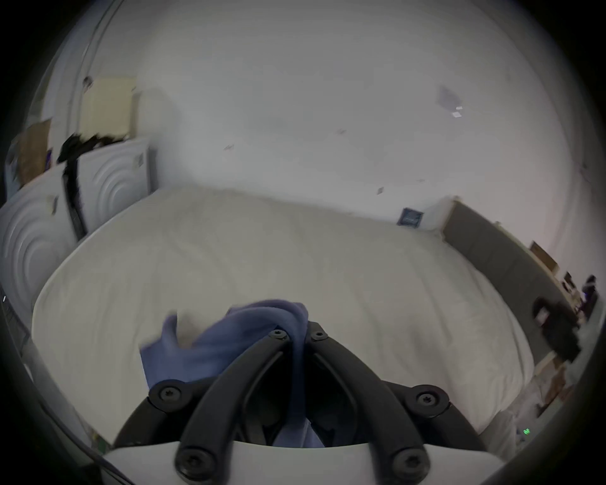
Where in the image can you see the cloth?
(229, 341)

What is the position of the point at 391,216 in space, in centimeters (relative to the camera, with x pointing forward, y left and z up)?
(113.3, -60.9, 18.8)

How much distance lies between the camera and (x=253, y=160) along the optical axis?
0.982 metres

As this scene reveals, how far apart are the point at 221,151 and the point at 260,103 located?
0.373 meters

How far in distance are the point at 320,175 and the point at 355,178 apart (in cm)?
21.4

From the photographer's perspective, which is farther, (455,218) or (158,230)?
(455,218)

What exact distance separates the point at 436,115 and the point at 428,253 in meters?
0.891

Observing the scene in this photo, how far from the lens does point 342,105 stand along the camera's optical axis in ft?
2.624

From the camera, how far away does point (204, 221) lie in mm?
652

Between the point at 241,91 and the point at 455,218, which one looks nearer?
the point at 241,91

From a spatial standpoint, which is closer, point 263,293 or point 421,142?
point 263,293

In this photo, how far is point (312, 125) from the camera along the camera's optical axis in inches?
34.34

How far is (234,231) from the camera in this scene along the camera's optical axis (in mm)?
637

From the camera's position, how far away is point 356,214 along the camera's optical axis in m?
1.140

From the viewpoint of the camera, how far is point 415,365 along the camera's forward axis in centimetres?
31.2

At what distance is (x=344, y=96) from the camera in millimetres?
769

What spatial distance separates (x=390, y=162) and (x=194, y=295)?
1168 mm

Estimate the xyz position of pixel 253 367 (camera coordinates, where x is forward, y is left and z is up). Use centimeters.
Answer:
(6.0, 2.0, -5.0)
